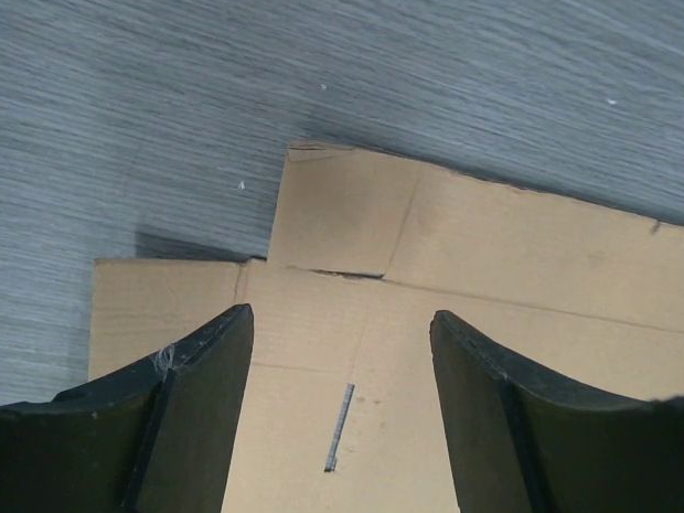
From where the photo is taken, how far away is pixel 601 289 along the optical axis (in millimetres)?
230

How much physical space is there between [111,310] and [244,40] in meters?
0.122

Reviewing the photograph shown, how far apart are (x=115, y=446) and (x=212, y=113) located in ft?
0.476

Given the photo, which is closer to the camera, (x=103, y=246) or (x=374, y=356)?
(x=103, y=246)

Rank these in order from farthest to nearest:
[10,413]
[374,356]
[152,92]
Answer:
[374,356], [152,92], [10,413]

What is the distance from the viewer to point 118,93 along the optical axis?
0.170m

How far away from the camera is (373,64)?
0.588 feet

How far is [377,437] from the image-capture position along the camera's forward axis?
241 mm

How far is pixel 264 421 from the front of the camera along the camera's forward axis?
227 millimetres

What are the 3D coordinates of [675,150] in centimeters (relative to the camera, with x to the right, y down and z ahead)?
(16.4, -5.2, 21.0)

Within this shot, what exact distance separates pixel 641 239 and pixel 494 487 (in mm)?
196

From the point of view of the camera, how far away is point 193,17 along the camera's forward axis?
0.165 m

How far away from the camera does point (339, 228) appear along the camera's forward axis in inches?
7.84

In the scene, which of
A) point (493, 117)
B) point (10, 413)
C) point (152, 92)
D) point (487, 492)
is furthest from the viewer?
point (493, 117)

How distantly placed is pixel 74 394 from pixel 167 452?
0.064 ft

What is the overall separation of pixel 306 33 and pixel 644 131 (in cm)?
16.5

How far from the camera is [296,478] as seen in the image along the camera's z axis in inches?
9.53

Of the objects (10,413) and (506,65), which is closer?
(10,413)

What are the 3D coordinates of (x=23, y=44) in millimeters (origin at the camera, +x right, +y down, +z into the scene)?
(-119, -79, 160)

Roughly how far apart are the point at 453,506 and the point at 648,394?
0.451ft

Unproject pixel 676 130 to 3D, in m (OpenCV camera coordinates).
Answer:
(0.162, -0.061, 0.206)

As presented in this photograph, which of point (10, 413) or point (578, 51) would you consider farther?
point (578, 51)

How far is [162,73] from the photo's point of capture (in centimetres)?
17.0
